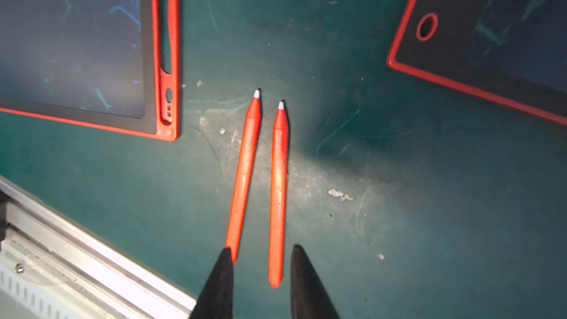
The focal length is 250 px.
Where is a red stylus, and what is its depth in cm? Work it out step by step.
Pixel: (279, 156)
Opposite edges: (275, 287), (282, 101)
Apparent span = sqrt((282 - 275)^2 + (287 - 101)^2) = 186 px
Actual span ≈ 12.0 cm
Distance from the camera = focal length * actual span / apparent span = 250 * 12.0 / 186 = 16.1 cm
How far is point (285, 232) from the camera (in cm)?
16.3
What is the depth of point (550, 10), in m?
0.105
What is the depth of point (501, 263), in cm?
13.1
